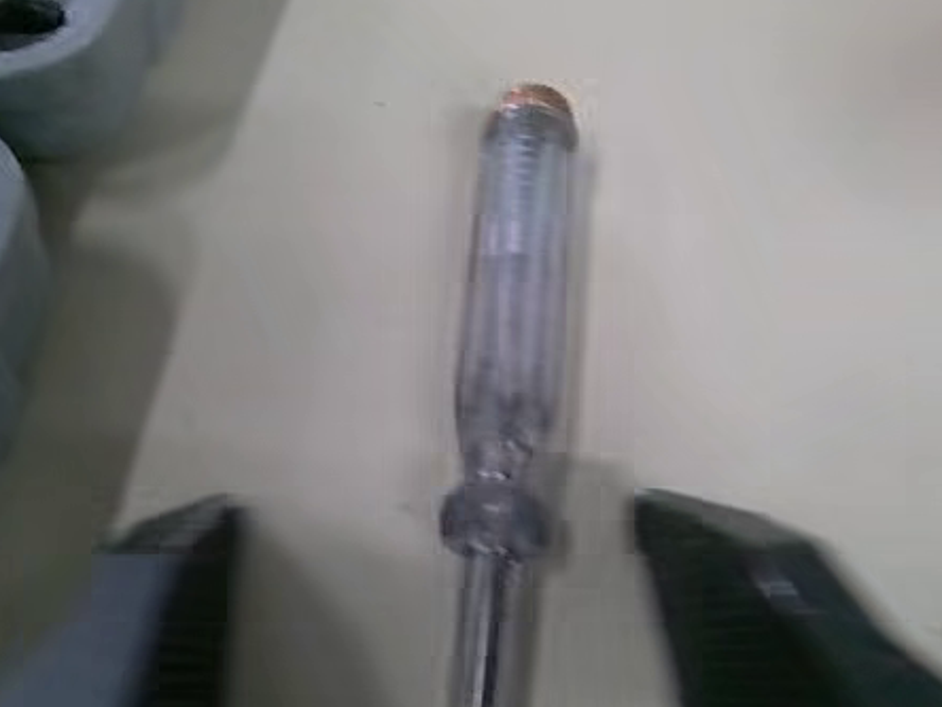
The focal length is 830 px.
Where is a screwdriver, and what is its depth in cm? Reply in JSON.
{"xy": [497, 516], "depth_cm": 9.6}
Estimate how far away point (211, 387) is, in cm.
10.5
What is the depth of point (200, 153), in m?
0.120
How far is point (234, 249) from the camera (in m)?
0.114
